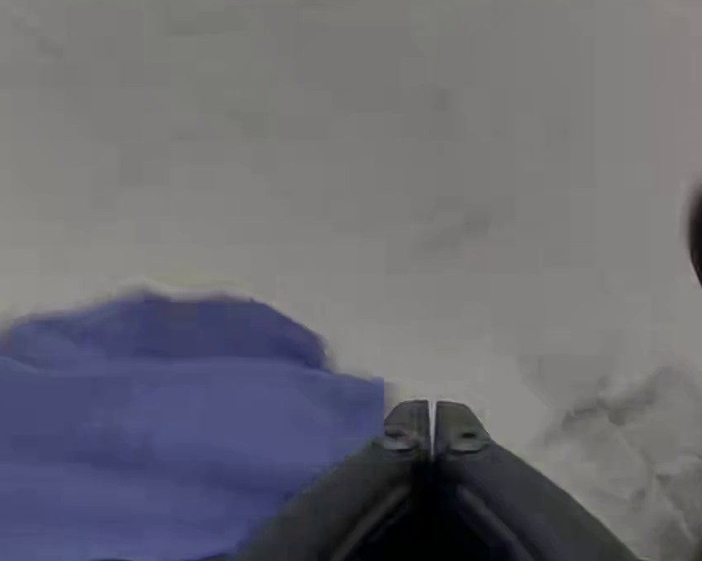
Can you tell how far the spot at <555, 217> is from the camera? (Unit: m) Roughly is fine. 0.25 metres.
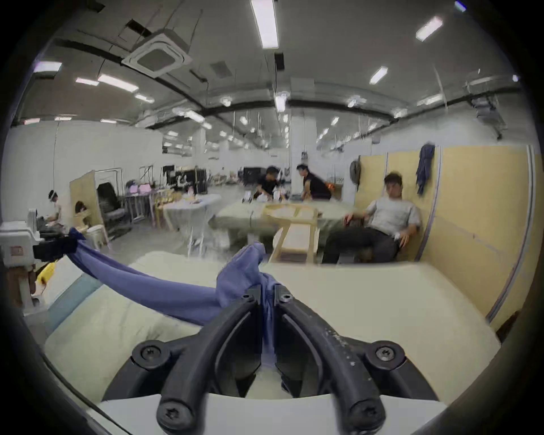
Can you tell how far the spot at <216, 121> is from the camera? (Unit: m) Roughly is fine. 6.66 metres.
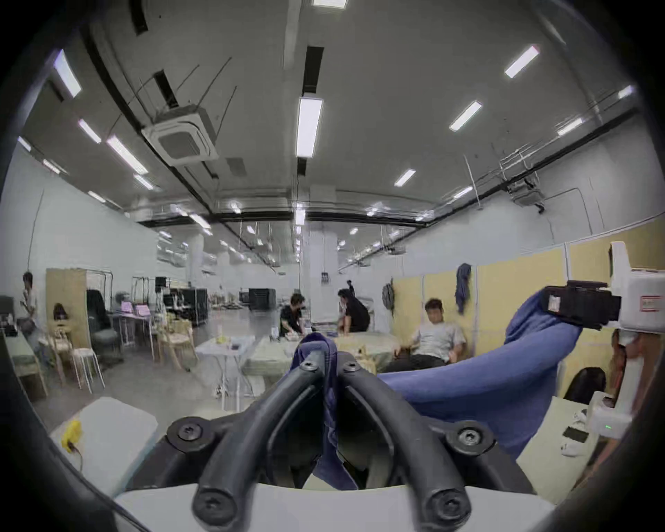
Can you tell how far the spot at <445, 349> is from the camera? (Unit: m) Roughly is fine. 1.58 metres.
